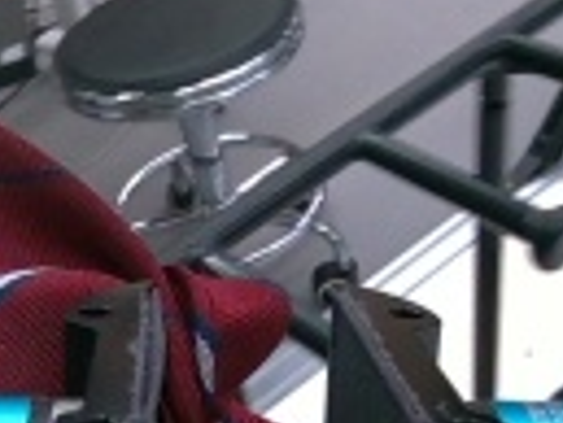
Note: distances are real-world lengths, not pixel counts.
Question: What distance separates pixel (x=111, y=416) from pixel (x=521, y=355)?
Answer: 34.8 cm.

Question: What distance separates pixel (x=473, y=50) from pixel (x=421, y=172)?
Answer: 4.4 cm.

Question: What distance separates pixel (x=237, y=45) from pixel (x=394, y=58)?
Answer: 82.9 cm.

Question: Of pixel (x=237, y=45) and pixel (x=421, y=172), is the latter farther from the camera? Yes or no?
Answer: No.

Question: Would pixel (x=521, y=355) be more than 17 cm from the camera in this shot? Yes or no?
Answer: Yes.

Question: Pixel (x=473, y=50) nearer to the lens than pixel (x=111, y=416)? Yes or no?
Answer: No.

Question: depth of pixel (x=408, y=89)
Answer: 21.4 cm.

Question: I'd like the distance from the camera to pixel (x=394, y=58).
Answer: 190.7 cm.

